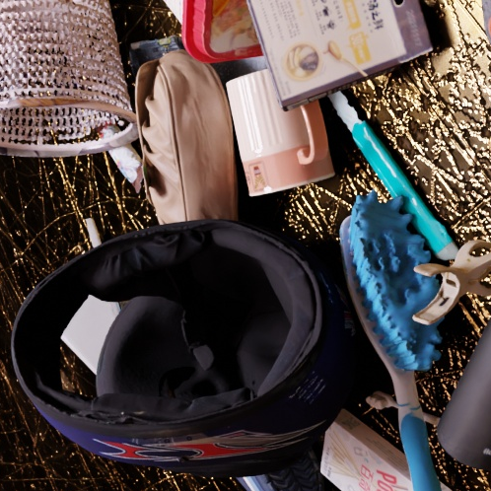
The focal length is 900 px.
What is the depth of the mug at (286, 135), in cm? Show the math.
Endpoints: (266, 68), (292, 188)
True size ≈ 11.2 cm
Apparent size = √((292 − 266)² + (188 − 68)²) = 123 px
Depth = focal length × true size / apparent size = 900 × 11.2 / 123 = 82.0 cm
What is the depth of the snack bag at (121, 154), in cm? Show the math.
Endpoints: (102, 127), (143, 182)
True size ≈ 8.7 cm
Apparent size = √((143 − 102)² + (182 − 127)²) = 69 px
Depth = focal length × true size / apparent size = 900 × 8.7 / 69 = 113.5 cm
